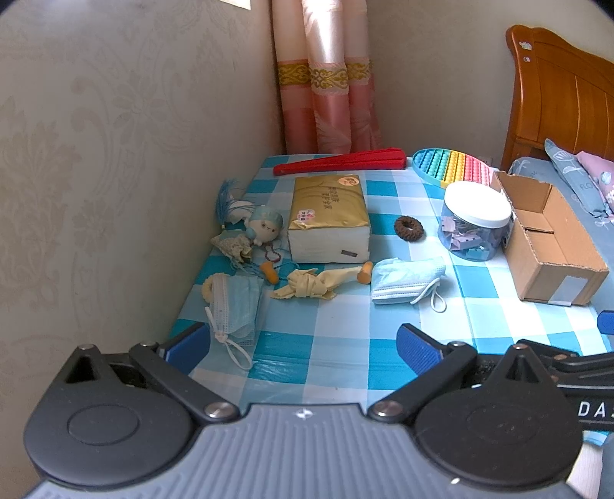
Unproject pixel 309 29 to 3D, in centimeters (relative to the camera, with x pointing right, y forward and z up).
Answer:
(1.2, 50.0, 52.2)

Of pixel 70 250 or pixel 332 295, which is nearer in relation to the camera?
pixel 70 250

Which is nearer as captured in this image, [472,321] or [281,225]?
[472,321]

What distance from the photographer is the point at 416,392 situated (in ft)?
0.217

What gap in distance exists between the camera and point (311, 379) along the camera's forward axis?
0.247 metres

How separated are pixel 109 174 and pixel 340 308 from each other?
0.267m

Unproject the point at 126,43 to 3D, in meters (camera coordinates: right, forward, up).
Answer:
(-0.164, 0.168, 0.197)

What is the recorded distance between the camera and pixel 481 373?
82mm

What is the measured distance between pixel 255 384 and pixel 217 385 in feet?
0.126

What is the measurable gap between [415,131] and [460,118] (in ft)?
0.761

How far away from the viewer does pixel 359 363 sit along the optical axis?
0.255 metres

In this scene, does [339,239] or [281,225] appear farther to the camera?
[281,225]

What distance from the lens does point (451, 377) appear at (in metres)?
0.072

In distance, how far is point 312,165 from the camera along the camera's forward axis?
562mm

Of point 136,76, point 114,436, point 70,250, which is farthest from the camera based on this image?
point 136,76

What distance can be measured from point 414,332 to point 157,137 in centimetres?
29.4

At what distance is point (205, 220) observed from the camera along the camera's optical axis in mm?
388

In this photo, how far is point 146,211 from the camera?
25.6 cm

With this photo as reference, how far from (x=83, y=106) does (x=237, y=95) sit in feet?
1.131

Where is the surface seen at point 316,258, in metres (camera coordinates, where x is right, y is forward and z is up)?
(0.015, 0.353, -0.001)

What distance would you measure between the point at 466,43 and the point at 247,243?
1261 millimetres

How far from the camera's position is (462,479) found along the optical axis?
0.035m

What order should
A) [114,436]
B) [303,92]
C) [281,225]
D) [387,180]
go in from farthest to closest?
[303,92] > [387,180] > [281,225] > [114,436]
